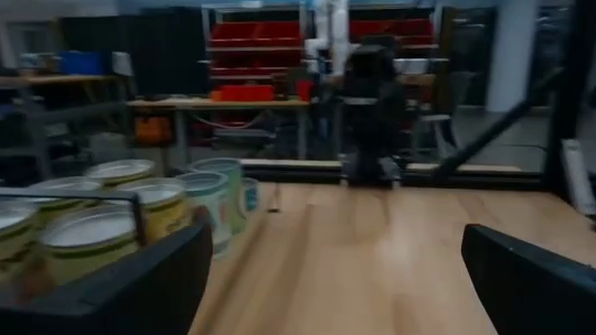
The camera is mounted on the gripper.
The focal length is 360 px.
Please identify which of the surface at column 132, row 142 and the surface at column 18, row 82 is nearest the camera.
(A) the surface at column 132, row 142
(B) the surface at column 18, row 82
(B) the surface at column 18, row 82
Camera-to-surface at column 325, row 200 range?
(A) 1.08m
(B) 0.68m
(C) 1.72m
(B) 0.68m
Please report the distance between the lens and the surface at column 212, row 149.
(A) 3.58m
(B) 1.78m
(A) 3.58m
Where along the depth axis is the surface at column 56, row 132, counting from the camera?
(A) 3.39m
(B) 6.78m
(A) 3.39m
What's the camera depth reading for the surface at column 225, row 152?
(A) 3.55m
(B) 7.61m
(C) 34.94m
(D) 16.30m
(A) 3.55m
How far off is the surface at column 34, row 117 from whoever took this picture?
(A) 1.90m
(B) 3.12m
(B) 3.12m
Let me check the distance from the surface at column 325, row 200 to the surface at column 18, row 82.
(A) 12.11m
(B) 3.38m
(C) 6.40m
(B) 3.38m
